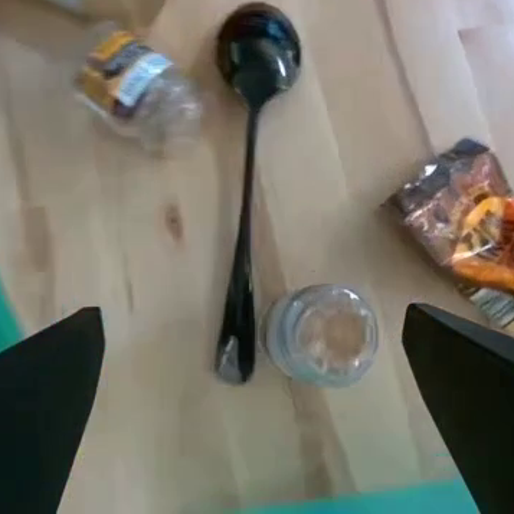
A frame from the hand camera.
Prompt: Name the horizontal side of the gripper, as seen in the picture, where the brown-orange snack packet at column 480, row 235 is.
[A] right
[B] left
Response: A

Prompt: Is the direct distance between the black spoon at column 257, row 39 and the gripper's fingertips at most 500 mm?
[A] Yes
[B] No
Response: A

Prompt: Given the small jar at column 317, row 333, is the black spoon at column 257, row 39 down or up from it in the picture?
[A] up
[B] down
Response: A

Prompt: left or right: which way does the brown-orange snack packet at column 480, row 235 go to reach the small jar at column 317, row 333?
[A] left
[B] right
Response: A

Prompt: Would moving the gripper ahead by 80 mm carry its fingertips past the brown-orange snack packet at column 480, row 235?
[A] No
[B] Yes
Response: A

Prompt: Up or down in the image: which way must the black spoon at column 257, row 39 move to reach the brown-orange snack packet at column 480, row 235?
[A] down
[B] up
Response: A

